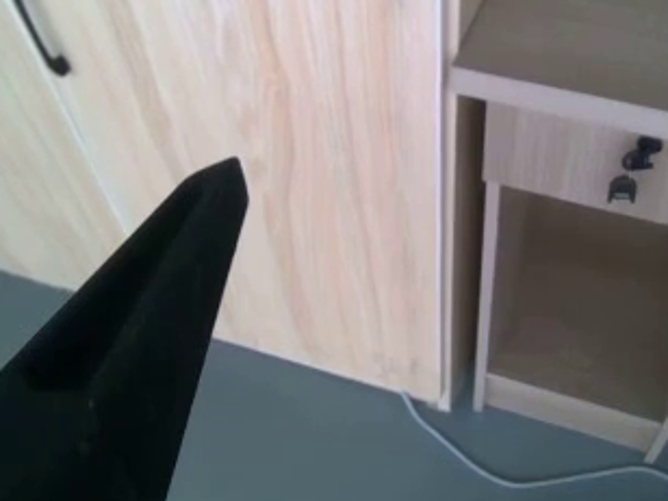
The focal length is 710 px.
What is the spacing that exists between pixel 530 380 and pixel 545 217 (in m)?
0.280

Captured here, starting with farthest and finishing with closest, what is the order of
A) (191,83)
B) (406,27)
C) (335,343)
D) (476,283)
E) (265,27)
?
(335,343) → (476,283) → (191,83) → (265,27) → (406,27)

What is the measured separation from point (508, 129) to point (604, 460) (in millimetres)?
627

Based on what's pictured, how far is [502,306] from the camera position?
0.926 meters

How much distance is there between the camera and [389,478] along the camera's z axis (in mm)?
1032

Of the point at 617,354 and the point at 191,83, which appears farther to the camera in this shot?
the point at 617,354

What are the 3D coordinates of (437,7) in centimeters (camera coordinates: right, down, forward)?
(7.8, -18.1, 52.1)

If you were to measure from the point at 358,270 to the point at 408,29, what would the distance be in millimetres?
344

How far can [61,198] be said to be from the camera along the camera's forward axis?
96.3cm

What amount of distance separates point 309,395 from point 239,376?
0.378 ft

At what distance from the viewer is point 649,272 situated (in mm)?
1031

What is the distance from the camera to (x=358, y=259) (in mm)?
812

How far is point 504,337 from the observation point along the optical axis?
1.004 m

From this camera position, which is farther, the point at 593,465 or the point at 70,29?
the point at 593,465

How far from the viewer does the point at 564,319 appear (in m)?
1.007

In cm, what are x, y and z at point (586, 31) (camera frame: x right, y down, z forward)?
(21.4, -18.4, 56.8)

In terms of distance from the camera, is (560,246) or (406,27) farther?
(560,246)

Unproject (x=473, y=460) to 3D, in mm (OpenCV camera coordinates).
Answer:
(206, 308, 1028)

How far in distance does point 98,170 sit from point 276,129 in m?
0.280

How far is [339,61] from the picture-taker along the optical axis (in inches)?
23.61

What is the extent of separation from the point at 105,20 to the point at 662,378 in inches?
31.90

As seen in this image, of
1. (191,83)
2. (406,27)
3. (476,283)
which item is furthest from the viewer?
(476,283)

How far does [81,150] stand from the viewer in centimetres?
85.6
